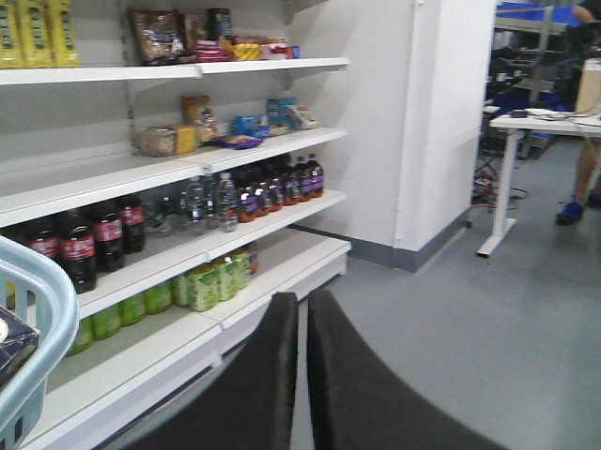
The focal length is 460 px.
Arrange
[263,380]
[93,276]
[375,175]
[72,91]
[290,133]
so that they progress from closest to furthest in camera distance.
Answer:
[263,380] < [93,276] < [72,91] < [290,133] < [375,175]

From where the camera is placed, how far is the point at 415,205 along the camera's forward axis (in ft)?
7.227

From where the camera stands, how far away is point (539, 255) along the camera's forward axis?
8.066 ft

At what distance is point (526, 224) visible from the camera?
114.93 inches

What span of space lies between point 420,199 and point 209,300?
1.099m

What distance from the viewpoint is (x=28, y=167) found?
4.461ft

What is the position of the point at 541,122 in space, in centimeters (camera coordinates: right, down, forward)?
(118.0, -42.5, 225.7)

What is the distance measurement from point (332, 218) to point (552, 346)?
1.173 meters

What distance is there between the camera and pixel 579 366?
157.0 centimetres

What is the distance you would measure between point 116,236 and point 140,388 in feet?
1.474

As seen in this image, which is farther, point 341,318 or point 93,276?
point 93,276

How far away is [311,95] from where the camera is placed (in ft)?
7.768

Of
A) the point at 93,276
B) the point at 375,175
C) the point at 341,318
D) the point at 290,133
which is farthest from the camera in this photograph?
the point at 375,175

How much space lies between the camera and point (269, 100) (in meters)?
2.173

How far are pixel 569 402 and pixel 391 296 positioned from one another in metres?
0.784

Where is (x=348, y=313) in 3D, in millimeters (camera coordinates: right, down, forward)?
(212, 429, 1913)

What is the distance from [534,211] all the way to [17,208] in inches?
120.73

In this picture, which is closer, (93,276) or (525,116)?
(93,276)

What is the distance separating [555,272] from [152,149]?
1936mm

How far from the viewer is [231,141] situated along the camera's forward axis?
1720 mm

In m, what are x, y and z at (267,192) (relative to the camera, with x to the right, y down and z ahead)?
(-0.122, -0.070, 1.864)

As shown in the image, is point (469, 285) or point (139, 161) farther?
point (469, 285)

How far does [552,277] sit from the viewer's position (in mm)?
2205
